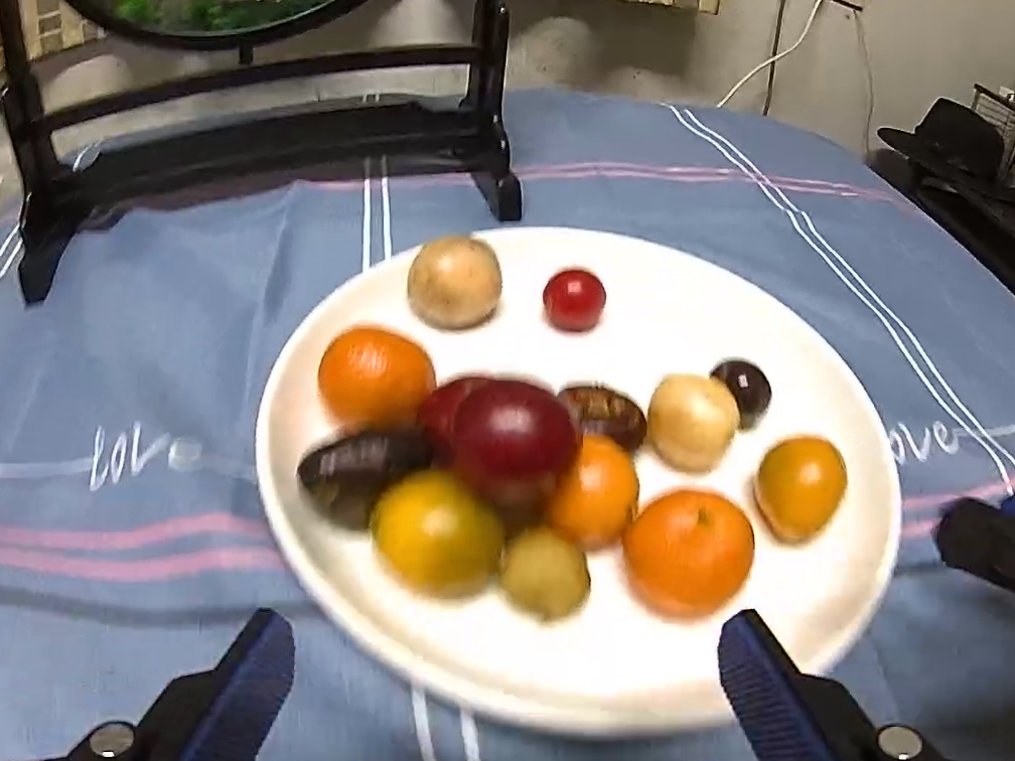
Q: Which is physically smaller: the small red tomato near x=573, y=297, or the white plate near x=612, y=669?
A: small red tomato
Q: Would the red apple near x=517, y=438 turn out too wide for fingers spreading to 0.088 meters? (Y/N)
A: N
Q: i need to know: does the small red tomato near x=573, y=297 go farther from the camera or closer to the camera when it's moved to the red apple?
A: closer
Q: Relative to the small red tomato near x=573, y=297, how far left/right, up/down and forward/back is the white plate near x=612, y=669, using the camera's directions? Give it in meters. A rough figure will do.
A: 0.00 right, 0.14 down, 0.10 back
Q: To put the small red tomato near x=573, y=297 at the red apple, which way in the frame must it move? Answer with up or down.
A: down
